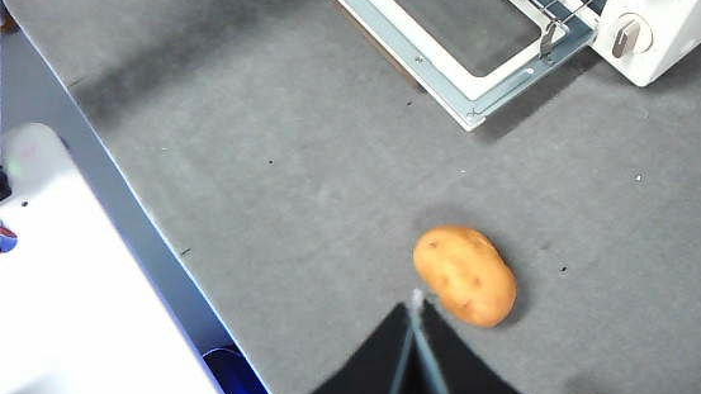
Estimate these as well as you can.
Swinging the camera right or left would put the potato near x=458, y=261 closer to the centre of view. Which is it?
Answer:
right
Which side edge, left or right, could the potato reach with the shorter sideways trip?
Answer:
right
